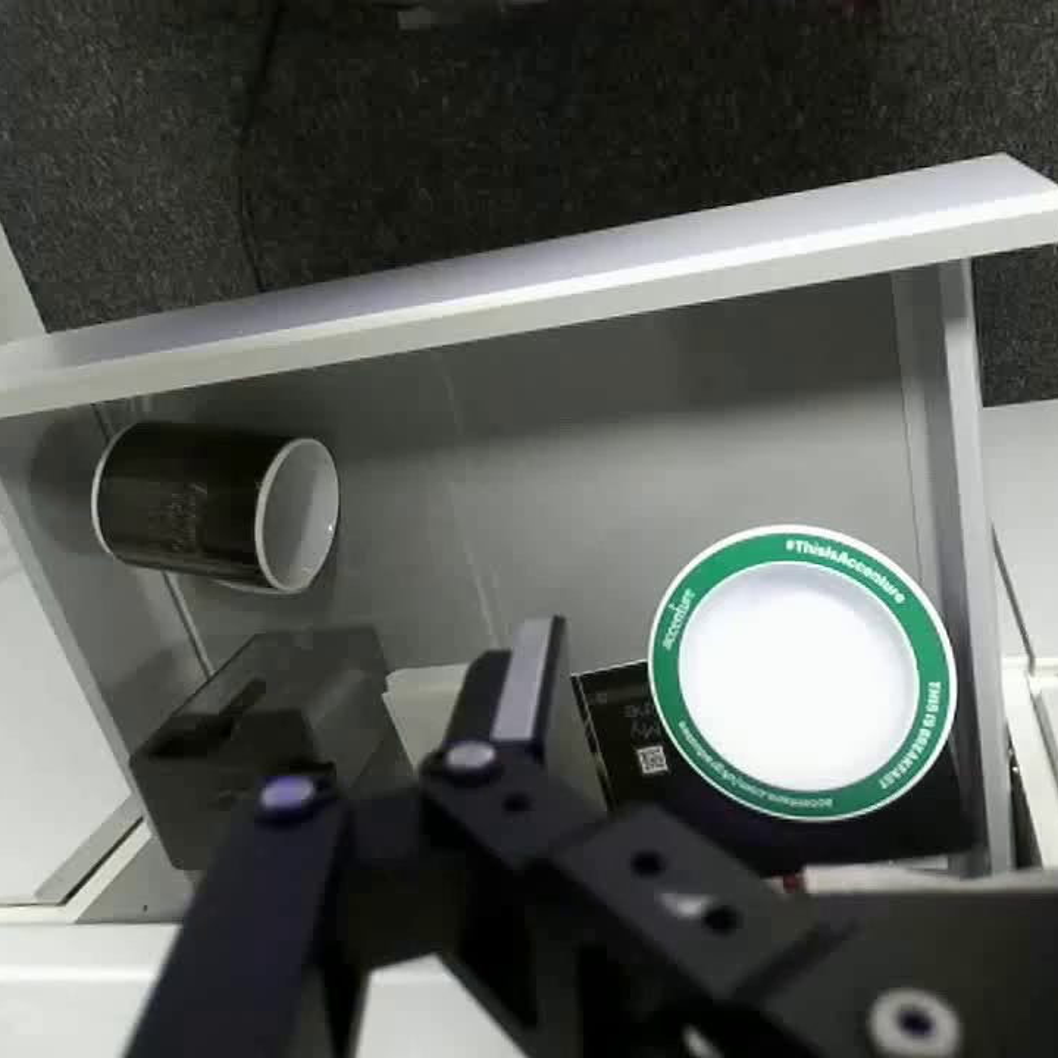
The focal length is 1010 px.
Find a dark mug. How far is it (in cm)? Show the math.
Location: (212, 506)
Edge pixels: (204, 578), (227, 427)
Span in pixels = √((227 - 204)² + (578 - 427)²) = 153 px
Physical span ≈ 8.3 cm
Distance from the camera = focal length · physical span / span in pixels = 1010 · 8.3 / 153 = 54.8 cm
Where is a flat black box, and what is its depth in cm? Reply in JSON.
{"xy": [656, 733], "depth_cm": 61.8}
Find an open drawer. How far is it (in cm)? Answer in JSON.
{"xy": [667, 412], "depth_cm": 54.9}
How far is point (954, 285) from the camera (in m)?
0.436
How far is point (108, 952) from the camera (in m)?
0.581
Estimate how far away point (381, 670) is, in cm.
64.7
